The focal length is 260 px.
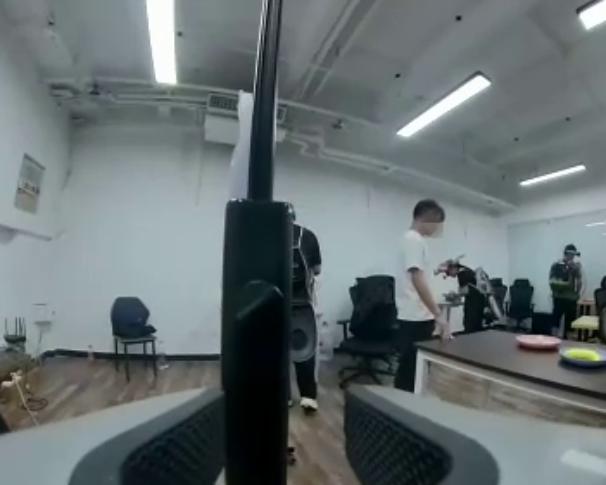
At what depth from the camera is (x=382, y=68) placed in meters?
2.861

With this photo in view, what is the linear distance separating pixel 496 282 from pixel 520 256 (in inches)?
41.68

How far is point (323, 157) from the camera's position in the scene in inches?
143.13

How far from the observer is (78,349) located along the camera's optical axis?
7.880ft

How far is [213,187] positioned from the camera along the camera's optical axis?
3.342m

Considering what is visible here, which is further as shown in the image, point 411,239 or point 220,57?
point 220,57

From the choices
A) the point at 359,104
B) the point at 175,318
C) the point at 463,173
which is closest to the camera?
the point at 175,318

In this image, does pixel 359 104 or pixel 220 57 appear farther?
pixel 359 104

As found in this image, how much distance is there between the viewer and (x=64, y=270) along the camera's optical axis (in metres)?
2.487

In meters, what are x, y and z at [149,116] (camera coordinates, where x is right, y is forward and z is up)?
(-2.068, 3.091, 1.757)

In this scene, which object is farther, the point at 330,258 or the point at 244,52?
the point at 330,258

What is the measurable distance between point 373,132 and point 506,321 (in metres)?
4.680

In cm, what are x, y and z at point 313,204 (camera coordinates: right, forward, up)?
(15.2, 383.1, 56.3)

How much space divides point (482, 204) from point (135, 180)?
664.0 centimetres

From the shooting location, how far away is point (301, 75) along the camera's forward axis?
109.55 inches

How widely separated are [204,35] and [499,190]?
20.609ft

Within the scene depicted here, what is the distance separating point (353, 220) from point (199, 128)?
2620 mm

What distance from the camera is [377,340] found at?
8.757 feet

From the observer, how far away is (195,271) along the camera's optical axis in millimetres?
3114

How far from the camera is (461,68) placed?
8.788 ft

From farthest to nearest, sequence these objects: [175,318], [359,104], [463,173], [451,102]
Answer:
[463,173]
[359,104]
[175,318]
[451,102]

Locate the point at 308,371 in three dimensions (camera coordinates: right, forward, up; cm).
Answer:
(4.9, 207.2, -110.9)

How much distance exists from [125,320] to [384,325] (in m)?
2.851
